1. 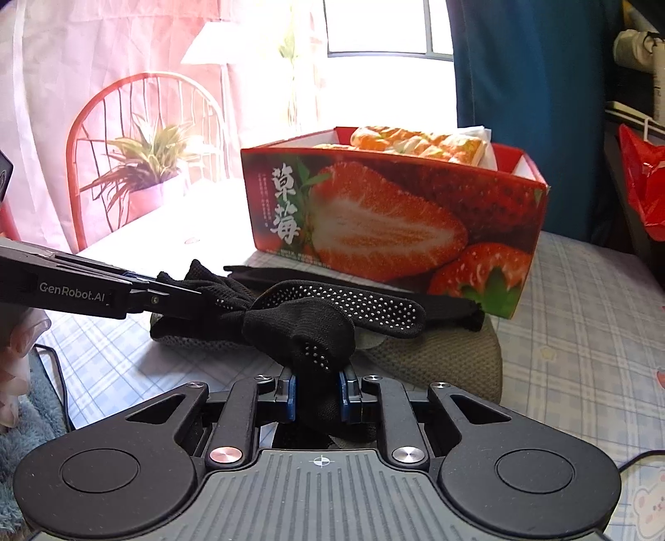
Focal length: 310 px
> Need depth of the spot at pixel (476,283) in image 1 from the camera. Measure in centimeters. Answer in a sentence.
Relative to the camera, the spot at pixel (476,283) in image 1 sits at a depth of 25.0 centimetres.
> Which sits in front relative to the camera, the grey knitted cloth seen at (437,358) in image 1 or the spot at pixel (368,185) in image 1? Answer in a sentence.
Of the grey knitted cloth seen at (437,358) in image 1 and the spot at pixel (368,185) in image 1, the one in front from the camera's view is the grey knitted cloth seen at (437,358) in image 1.
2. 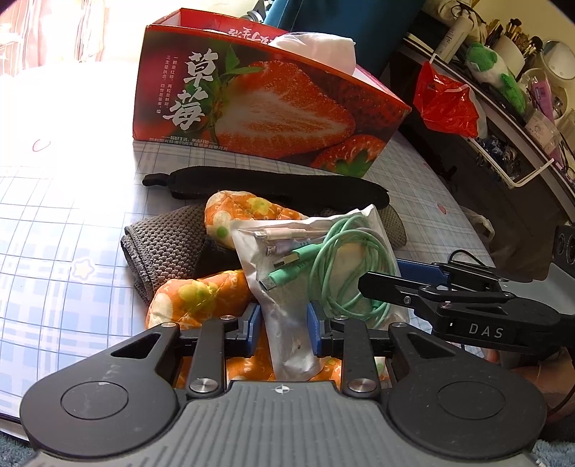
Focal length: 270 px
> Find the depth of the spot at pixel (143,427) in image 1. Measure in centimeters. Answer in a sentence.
Along the camera's viewing axis, the spot at pixel (143,427) in image 1 is 6.0 centimetres out.
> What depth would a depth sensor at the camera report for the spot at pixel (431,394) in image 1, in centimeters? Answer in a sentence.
The distance between the camera and the spot at pixel (431,394) in image 1 comes out to 8.4 centimetres.
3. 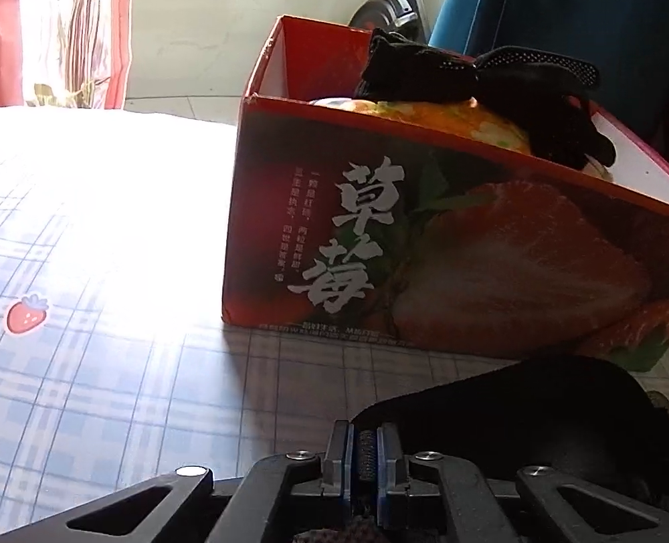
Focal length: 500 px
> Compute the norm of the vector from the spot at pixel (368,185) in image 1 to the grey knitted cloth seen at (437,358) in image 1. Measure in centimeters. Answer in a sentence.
The distance from the spot at pixel (368,185) in image 1 to the grey knitted cloth seen at (437,358) in image 1 is 15.7 centimetres.
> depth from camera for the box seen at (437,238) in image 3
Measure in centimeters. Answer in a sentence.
From where the picture was taken, the box seen at (437,238) in image 3 is about 23.8 centimetres away.
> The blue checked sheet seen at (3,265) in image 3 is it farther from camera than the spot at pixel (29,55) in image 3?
No
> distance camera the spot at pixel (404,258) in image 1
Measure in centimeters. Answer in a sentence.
The distance from the camera to the spot at pixel (404,258) in image 1 is 27.9 centimetres.
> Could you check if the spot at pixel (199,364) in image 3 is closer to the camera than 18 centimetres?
No
